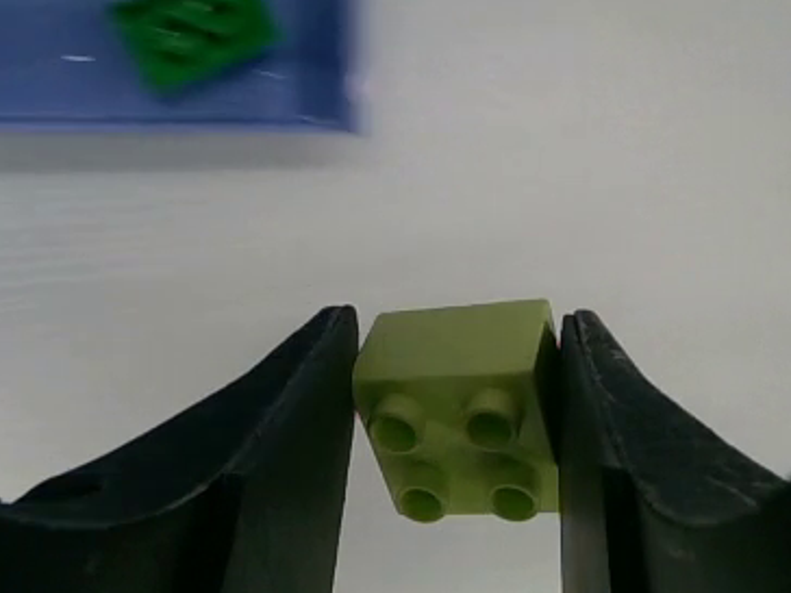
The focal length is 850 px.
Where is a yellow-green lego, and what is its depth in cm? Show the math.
Location: (459, 405)
Edge pixels: (452, 307), (458, 515)
Size in pixels = √((458 - 452)² + (515 - 307)²) = 208 px
Physical size ≈ 3.4 cm
Depth = focal length · physical size / size in pixels = 850 · 3.4 / 208 = 13.9 cm
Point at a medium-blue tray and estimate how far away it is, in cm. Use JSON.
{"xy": [9, 24], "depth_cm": 27.4}
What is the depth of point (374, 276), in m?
0.342
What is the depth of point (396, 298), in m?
0.347
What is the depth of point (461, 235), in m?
0.355
